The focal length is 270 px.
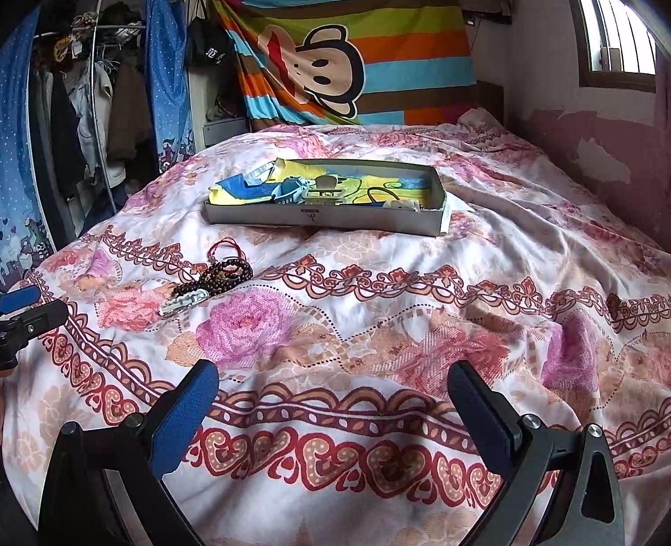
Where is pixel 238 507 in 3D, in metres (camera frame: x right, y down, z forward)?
(-0.043, 0.104, 0.081)

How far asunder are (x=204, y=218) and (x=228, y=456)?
368 mm

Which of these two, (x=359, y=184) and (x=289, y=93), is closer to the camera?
(x=359, y=184)

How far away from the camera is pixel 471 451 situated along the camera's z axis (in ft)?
0.323

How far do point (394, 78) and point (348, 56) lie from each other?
0.315m

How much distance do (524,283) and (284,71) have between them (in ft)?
5.603

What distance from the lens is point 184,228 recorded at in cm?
34.3

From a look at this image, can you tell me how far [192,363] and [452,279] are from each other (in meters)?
0.237

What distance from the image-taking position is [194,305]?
0.221 metres

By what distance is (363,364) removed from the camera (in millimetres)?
180

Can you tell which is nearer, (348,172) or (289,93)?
(348,172)

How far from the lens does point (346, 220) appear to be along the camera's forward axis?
33.3 cm

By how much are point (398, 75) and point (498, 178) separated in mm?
1148

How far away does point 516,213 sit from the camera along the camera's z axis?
1.102ft

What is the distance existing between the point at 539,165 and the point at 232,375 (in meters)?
1.163

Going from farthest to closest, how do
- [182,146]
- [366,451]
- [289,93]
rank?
1. [289,93]
2. [182,146]
3. [366,451]

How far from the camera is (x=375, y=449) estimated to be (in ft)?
0.331

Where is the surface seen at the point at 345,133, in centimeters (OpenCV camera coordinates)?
(5.5, -74.0, 130.8)

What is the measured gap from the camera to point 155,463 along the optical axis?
4.8 cm

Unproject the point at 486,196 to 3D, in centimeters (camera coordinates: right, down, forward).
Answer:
(26.1, -13.5, 40.7)

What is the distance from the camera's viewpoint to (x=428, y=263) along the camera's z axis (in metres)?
0.267

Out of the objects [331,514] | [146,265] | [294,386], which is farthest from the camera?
[146,265]

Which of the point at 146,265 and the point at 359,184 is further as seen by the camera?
the point at 359,184
